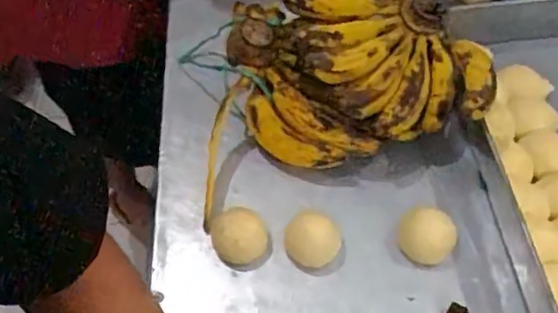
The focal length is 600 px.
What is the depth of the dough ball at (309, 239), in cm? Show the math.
Opposite edges: (312, 210), (312, 268)
True size: about 5.7 cm
Size in pixels = 268 - 210 = 58 px
Distance = focal length * true size / size in pixels = 600 * 5.7 / 58 = 59.0 cm
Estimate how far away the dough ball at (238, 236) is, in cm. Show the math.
Opposite edges: (209, 233), (269, 233)
True size: about 6.0 cm
Size in pixels = 269 - 209 = 60 px
Distance = focal length * true size / size in pixels = 600 * 6.0 / 60 = 60.0 cm
